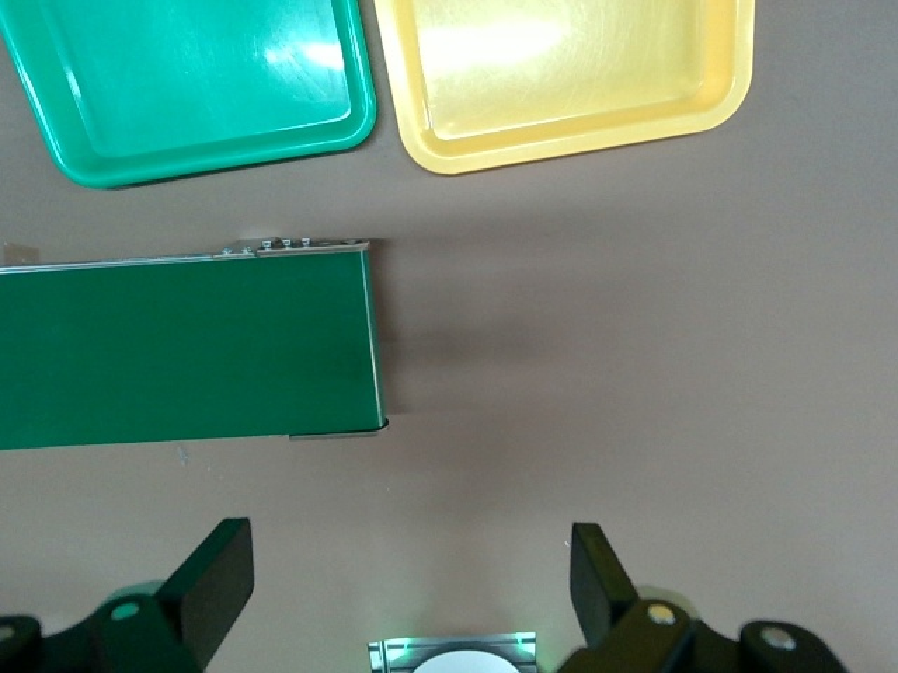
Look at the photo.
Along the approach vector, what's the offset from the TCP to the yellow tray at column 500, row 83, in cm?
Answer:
28.5
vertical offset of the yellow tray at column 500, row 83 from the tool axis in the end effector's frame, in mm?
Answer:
up by 228
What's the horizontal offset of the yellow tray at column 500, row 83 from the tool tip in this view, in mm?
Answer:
right by 51
